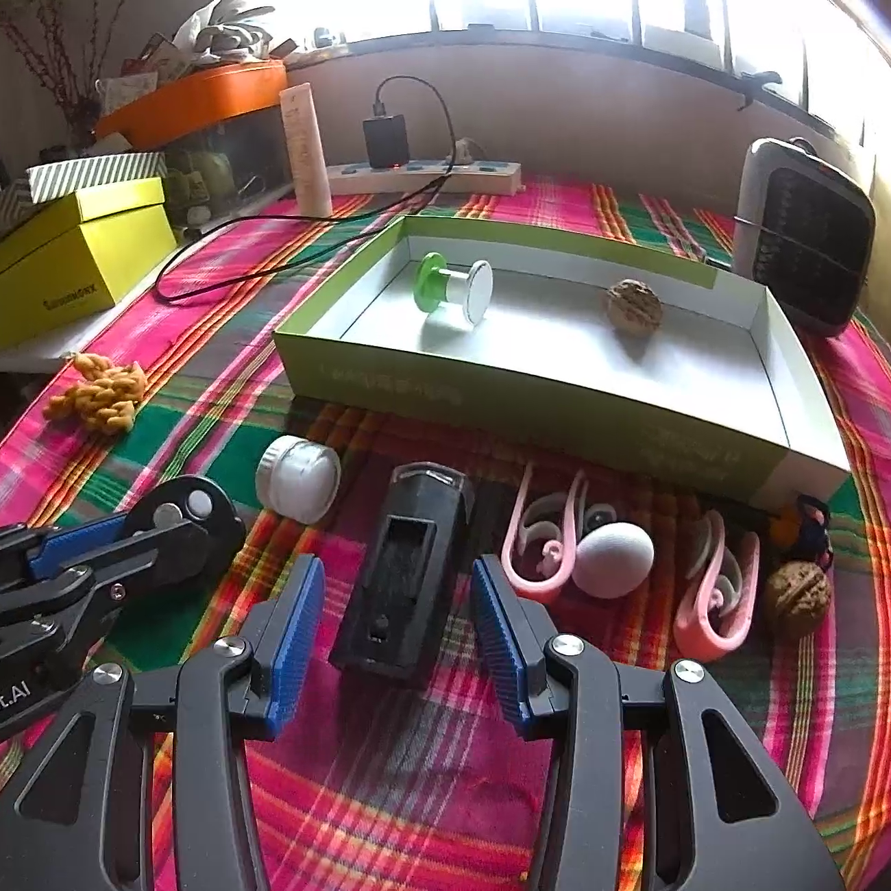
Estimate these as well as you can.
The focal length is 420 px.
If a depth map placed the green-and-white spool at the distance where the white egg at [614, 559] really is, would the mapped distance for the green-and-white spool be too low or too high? Too low.
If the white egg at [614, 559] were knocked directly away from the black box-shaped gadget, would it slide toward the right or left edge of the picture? Right.
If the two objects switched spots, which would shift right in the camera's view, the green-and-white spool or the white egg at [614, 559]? The green-and-white spool.
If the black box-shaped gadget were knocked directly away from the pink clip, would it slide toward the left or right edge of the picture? Left.
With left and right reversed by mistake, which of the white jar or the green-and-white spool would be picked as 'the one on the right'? The white jar.
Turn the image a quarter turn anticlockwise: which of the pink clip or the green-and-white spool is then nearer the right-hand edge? The pink clip.
